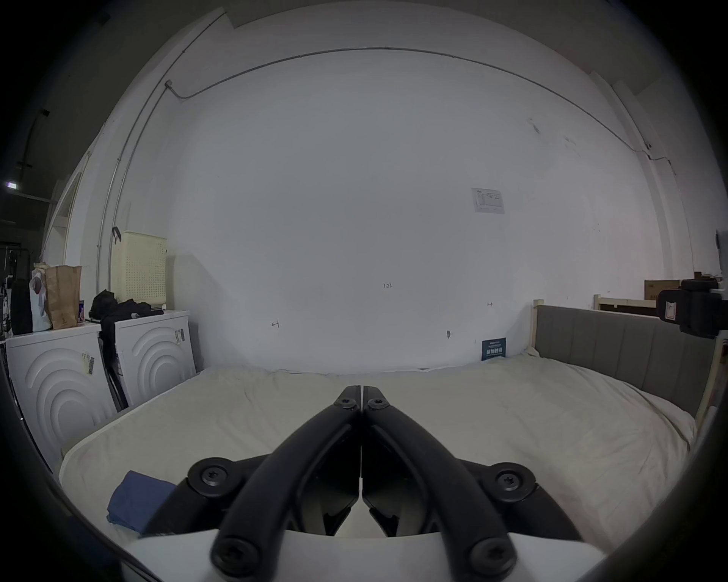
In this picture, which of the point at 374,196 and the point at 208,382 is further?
the point at 374,196

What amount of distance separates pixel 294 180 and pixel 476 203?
1.123 m

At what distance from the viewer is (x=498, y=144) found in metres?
1.117

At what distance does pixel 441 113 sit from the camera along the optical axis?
1.120 m

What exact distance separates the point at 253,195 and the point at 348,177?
0.610 metres

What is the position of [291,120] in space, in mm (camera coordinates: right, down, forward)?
(-515, -1209, 1145)

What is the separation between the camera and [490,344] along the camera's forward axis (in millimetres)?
1137

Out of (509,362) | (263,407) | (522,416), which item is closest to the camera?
(522,416)

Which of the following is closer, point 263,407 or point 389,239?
point 263,407

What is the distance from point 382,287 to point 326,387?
1.913ft

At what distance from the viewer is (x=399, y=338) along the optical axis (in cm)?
115.0

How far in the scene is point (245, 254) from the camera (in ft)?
3.846

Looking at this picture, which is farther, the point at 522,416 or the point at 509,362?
the point at 509,362

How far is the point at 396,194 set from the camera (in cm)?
114.5

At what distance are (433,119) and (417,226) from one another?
83.7 centimetres

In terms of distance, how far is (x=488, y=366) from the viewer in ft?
3.247

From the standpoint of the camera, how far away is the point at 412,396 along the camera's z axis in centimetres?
80.0

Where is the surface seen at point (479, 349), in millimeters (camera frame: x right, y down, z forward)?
(682, 341, 1140)

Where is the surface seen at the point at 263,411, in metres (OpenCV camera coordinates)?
(-0.368, 0.437, 0.655)

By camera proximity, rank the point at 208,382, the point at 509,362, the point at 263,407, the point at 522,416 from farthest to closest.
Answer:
the point at 509,362 > the point at 208,382 > the point at 263,407 > the point at 522,416

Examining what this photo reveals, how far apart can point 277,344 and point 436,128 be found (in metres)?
1.719

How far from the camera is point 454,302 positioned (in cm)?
114.4

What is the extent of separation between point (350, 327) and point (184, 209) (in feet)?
5.024
